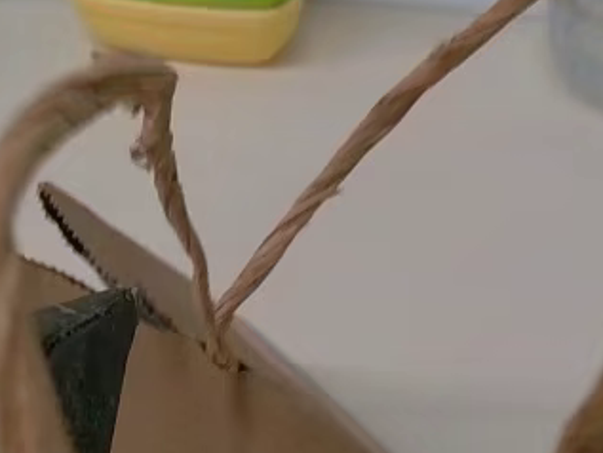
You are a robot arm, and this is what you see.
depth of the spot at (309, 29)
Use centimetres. Estimated at 50.5 cm.
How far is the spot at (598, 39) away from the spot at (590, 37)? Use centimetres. About 0.6 cm.
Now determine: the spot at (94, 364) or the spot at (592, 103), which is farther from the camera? I think the spot at (592, 103).
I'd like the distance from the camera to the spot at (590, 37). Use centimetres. It's about 42.1 cm away.
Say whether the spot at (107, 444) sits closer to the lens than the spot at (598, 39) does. yes
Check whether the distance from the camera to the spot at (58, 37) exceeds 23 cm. yes
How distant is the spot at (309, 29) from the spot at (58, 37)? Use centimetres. Estimated: 16.4 cm.
